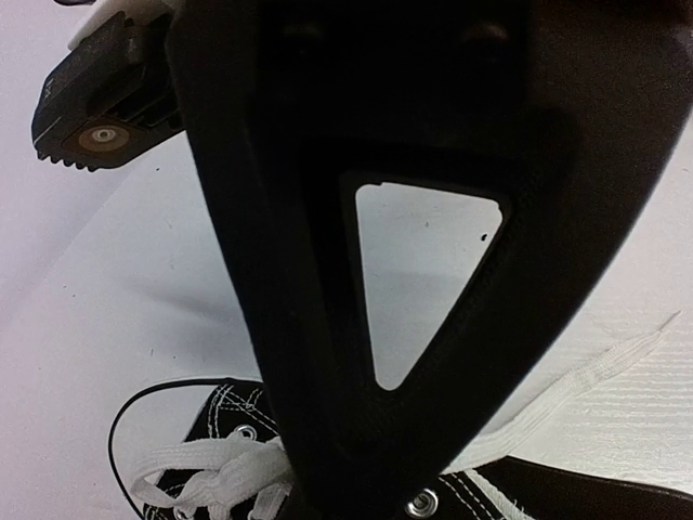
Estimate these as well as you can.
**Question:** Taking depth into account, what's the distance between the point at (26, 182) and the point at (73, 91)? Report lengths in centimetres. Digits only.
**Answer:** 53.0

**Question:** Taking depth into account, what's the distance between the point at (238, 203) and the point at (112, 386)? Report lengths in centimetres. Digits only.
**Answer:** 24.1

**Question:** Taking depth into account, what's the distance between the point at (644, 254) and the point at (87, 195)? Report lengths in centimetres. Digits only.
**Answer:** 67.8

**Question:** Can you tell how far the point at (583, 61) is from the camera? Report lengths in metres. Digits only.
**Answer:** 0.031

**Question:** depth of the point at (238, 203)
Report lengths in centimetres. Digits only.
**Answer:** 5.1

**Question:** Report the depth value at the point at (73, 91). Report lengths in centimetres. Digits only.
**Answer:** 6.8

